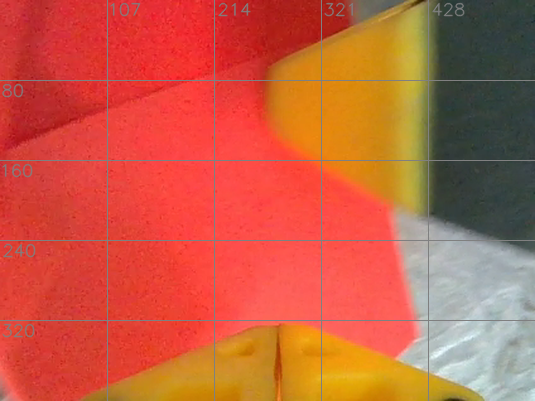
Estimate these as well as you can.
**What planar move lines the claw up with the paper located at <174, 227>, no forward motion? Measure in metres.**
Left by 0.020 m, up by 0.017 m

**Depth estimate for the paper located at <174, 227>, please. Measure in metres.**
0.100 m

